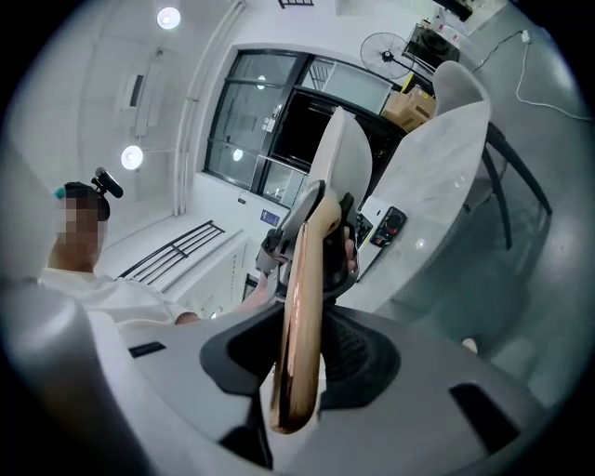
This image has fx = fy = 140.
Pixel 205,231 sits 3.16 m from the camera.
The range from the camera to pixel 227,271 is 3.41 m.
The camera sees pixel 199,218 at a depth of 3.43 m.
